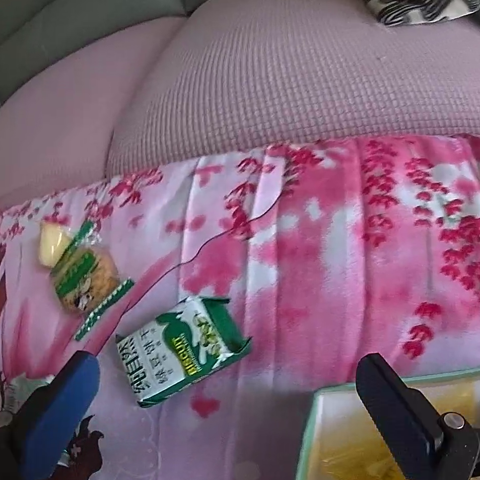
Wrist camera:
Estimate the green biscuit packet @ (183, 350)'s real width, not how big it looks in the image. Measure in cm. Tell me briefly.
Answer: For the green biscuit packet @ (183, 350), the width is 4.2 cm.
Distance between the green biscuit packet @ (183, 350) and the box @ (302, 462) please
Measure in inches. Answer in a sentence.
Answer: The direct distance between the green biscuit packet @ (183, 350) and the box @ (302, 462) works out to 3.3 in.
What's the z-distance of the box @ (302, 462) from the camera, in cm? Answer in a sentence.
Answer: The distance from the camera to the box @ (302, 462) is 11.1 cm.
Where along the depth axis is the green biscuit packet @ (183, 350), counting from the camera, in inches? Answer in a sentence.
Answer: The green biscuit packet @ (183, 350) is at a depth of 6.2 in.
